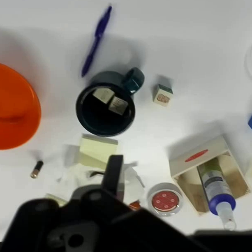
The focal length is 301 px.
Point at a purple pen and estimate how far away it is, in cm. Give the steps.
Location: (97, 38)
Endpoints: (82, 76), (109, 4)
Size in pixels = sqrt((109 - 82)^2 + (76 - 4)^2) = 77 px
True size ≈ 14.2 cm
Depth = focal length * true size / size in pixels = 301 * 14.2 / 77 = 55.5 cm
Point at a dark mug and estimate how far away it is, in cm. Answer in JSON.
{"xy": [109, 78], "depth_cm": 54.0}
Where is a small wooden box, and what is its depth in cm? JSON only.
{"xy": [191, 156], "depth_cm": 65.4}
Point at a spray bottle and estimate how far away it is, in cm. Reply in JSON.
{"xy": [217, 184], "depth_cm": 59.1}
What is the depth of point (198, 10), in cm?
54.3
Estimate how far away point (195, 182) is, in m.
0.71
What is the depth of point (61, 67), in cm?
58.3
